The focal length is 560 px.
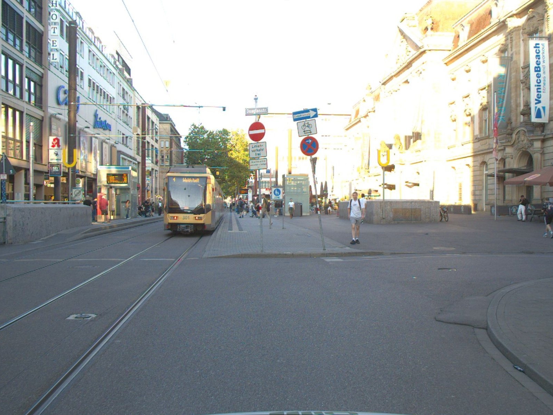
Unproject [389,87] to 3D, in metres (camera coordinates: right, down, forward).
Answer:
(15.94, -16.15, 78.60)

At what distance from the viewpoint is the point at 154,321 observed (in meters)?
7.39

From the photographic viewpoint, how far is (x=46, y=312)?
27.0 feet

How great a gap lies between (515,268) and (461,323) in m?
6.91

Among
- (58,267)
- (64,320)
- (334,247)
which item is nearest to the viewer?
(64,320)

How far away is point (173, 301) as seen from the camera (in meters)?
8.91

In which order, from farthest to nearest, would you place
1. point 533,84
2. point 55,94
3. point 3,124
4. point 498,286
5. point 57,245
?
point 55,94
point 533,84
point 3,124
point 57,245
point 498,286

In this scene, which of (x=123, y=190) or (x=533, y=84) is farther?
(x=123, y=190)

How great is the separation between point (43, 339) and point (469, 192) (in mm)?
56967

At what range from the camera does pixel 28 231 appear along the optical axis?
73.3 feet

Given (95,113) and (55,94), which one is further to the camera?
(95,113)

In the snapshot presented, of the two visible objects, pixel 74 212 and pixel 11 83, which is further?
pixel 11 83

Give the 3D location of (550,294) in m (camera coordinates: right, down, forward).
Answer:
(4.44, 1.35, 9.00)

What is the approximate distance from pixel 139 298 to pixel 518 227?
26.0m

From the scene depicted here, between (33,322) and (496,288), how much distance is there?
302 inches

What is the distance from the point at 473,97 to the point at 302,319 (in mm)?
54376

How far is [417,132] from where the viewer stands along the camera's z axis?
66.7 m

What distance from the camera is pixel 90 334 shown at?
6.75m

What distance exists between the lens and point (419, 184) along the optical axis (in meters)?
66.8

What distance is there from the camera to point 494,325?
699 centimetres

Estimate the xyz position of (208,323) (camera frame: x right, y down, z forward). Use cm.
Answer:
(-89, 144, 730)

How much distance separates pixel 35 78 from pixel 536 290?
4320 cm

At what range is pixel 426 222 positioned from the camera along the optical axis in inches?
1368
